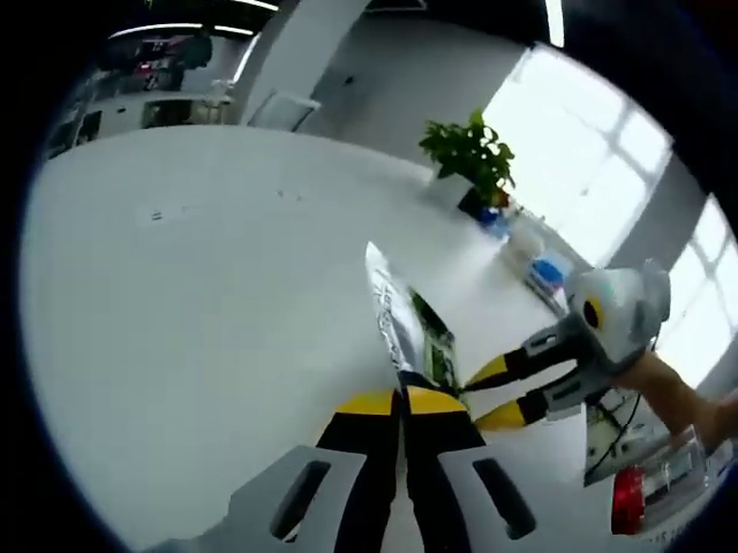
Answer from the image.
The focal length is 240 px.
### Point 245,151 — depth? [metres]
0.421 metres.

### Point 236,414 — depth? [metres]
0.114 metres.

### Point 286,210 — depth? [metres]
0.315 metres.

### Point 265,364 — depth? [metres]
0.151 metres.

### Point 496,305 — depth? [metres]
0.401 metres.

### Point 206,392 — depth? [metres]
0.111 metres.

